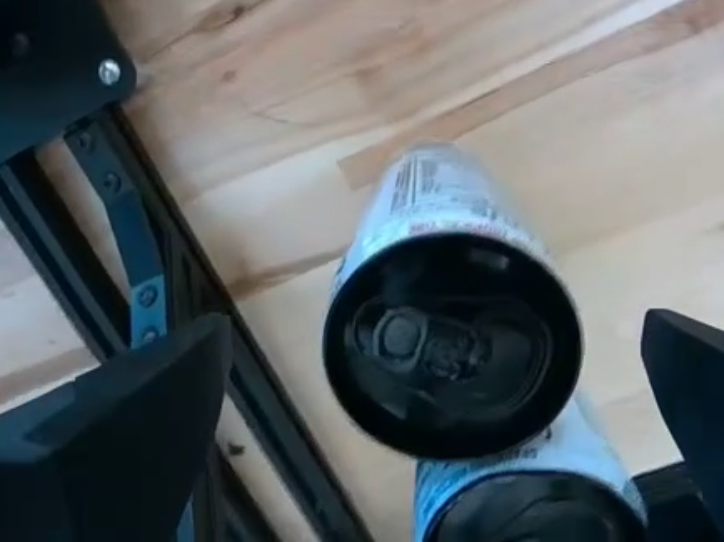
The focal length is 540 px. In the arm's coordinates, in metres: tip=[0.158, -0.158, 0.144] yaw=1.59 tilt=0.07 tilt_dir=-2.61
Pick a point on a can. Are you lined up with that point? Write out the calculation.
Can: at (452, 342)
Where the gripper would land: (433, 326)
Gap right in the picture ≈ 0.004 m
Gap up in the picture ≈ -0.003 m
Picture right, in the arm's axes = (cos(yaw), sin(yaw)) = (cos(1.59), sin(1.59)) = (-0.019, 1.000)
Picture up, in the arm's axes = (-sin(yaw), cos(yaw)) = (-1.000, -0.019)
Move = gap right × picture right + gap up × picture up = 0.004 × (-0.019, 1.000) + (-0.003) × (-1.000, -0.019) = (0.003, 0.004) m
Target = tip + move = (0.158, -0.158) + (0.003, 0.004) = (0.161, -0.154) m
Length of the move = √(0.003² + 0.004²) = 0.005 m
Lined up (within 0.02 m)? 0.005 < 0.02, so yes
